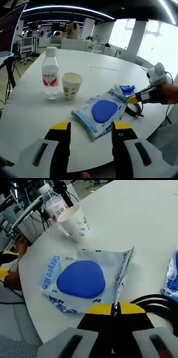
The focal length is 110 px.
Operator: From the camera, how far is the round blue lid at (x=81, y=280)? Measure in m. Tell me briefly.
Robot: That's 0.199 metres.
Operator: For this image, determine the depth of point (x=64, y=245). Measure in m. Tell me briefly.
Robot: 0.316 metres from the camera.
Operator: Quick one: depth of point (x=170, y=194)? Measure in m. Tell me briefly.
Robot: Depth: 0.228 metres.
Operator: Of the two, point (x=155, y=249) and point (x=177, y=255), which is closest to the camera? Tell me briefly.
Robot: Point (x=177, y=255) is nearer.
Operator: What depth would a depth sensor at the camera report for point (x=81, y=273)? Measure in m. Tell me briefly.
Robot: Looks like 0.208 metres.
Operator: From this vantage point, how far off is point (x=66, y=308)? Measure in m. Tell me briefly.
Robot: 0.192 metres from the camera.
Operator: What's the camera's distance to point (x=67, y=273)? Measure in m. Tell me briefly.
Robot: Somewhere near 0.226 metres.
